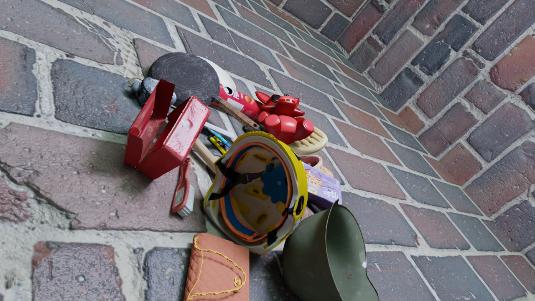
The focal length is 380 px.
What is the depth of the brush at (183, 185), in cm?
80.3
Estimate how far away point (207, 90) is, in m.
1.039
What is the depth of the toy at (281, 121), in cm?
117.7
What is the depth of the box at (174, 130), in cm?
77.4
